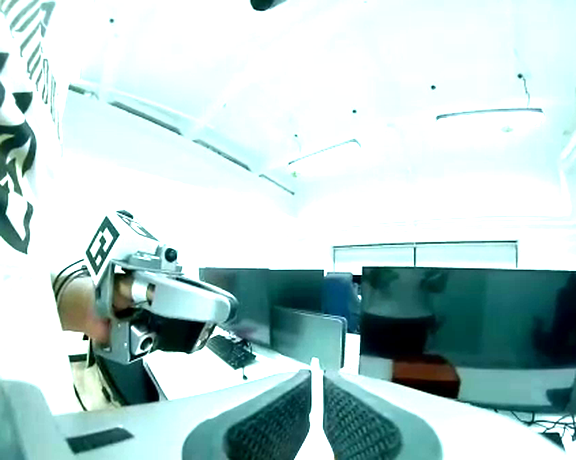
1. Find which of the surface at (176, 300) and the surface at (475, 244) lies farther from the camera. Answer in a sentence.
It would be the surface at (475, 244).
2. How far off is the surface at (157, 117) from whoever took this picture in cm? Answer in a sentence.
The surface at (157, 117) sits about 308cm away.
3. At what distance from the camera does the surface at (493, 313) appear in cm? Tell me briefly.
Looks like 32cm.
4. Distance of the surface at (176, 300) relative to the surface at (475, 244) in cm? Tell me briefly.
Looks like 409cm.
